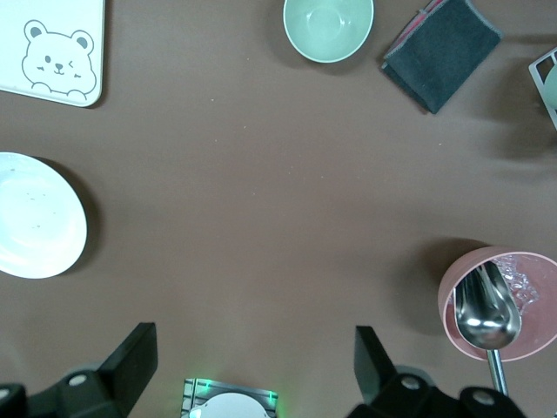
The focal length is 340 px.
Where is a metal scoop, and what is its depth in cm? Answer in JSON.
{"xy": [486, 311], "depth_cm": 55.4}
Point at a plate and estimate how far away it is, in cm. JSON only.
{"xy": [43, 224], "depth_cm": 59.5}
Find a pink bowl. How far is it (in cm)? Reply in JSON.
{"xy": [538, 333], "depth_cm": 56.7}
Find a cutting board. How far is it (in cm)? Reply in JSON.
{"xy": [53, 38], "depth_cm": 51.1}
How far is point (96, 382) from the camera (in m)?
0.107
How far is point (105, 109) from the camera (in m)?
0.543
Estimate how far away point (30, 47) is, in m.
0.516
